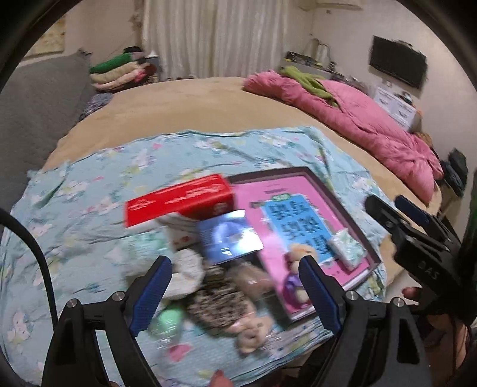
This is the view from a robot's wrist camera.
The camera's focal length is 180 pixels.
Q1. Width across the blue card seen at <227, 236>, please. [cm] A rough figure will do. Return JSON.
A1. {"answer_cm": 8}

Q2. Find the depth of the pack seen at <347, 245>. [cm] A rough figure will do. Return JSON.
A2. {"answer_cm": 29}

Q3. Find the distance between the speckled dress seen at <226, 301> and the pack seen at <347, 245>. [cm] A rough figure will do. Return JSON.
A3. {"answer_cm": 24}

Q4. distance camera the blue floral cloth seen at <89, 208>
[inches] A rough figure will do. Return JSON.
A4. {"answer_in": 13}

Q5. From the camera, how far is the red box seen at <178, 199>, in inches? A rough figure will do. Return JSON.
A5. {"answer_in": 10}

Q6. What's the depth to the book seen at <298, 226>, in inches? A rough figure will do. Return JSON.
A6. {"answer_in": 13}

